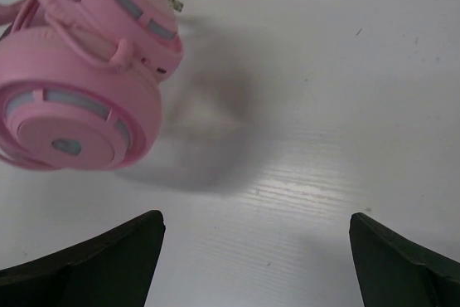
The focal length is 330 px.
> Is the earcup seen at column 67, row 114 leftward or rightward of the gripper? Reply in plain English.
Relative to my fingers, the earcup seen at column 67, row 114 is on my left.
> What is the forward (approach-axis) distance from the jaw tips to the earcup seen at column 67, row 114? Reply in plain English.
Counting only the direction the gripper points, the earcup seen at column 67, row 114 is ahead of the jaw tips by 6.1 cm.
